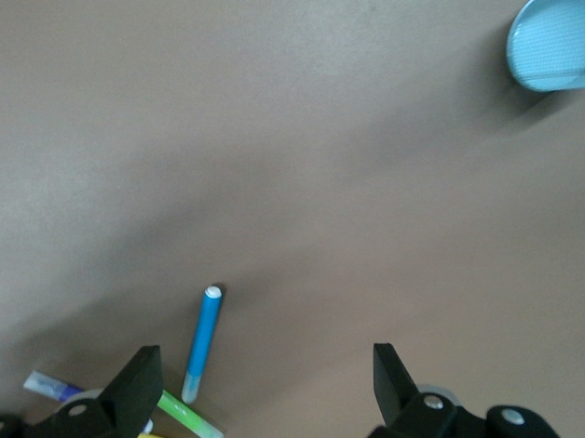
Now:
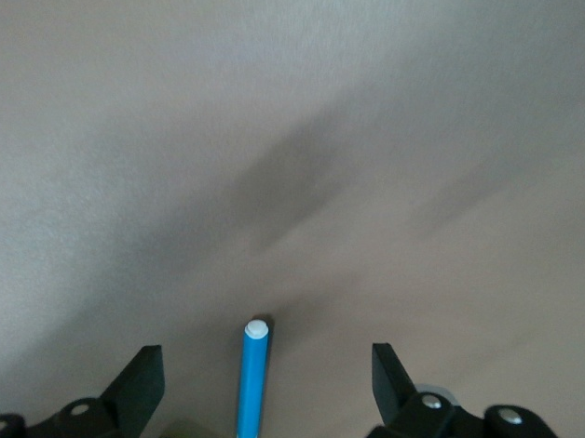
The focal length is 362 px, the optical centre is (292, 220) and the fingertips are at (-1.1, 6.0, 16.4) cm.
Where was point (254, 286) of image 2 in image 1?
[217, 262]
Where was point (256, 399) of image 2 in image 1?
[205, 343]
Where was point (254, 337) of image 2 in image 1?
[212, 296]
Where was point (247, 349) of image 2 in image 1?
[204, 307]
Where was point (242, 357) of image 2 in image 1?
[200, 312]
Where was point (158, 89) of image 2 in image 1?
[179, 130]
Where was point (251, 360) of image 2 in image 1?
[207, 313]
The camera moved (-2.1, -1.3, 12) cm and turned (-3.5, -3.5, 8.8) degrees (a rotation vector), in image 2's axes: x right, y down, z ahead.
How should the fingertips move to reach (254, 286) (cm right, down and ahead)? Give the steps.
Match in image 1: (217, 262)
Lens distortion: small
Without the rotation = (217, 262) rotated by (3.5, 3.5, -8.8) degrees = (246, 249)
Parallax in y = 249 - 286 = -37 px
Pixels from centre = 249 - 220 = 29 px
Depth = (focal length × move down - pixels from centre × move ahead) / parallax = (362 × (-1.3) - 29 × 12) / (-37) = (-470.6 - 348) / (-37) = -818.6 / (-37) = 22.1 cm
Right of the camera = (x - centre x) × depth / focal length = (254 - 292) × 22.1 / 362 = -2.3 cm
Down from the camera = (y - centre y) × depth / focal length = (286 - 220) × 22.1 / 362 = 4.0 cm
From the fingertips = (right, down, depth) - fingertips = (-2.3, 4.0, 22.1) - (-1.1, 6.0, 16.4) = (-1.2, -2.0, 5.7) cm
Between the fingers? no
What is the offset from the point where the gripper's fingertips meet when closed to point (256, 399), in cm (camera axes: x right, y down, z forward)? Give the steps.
Match in image 1: (205, 343)
Lens distortion: small
Without the rotation = (205, 343) rotated by (3.5, 3.5, -8.8) degrees = (247, 327)
Parallax in y = 327 - 399 = -72 px
Pixels from centre = 327 - 220 = 107 px
Depth = (focal length × move down - pixels from centre × move ahead) / parallax = (362 × (-1.3) - 107 × 12) / (-72) = (-470.6 - 1284) / (-72) = -1754.6 / (-72) = 24.4 cm
Right of the camera = (x - centre x) × depth / focal length = (256 - 292) × 24.4 / 362 = -2.4 cm
Down from the camera = (y - centre y) × depth / focal length = (399 - 220) × 24.4 / 362 = 12.1 cm
From the fingertips = (right, down, depth) - fingertips = (-2.4, 12.1, 24.4) - (-1.1, 6.0, 16.4) = (-1.3, 6.1, 8.0) cm
Between the fingers? no
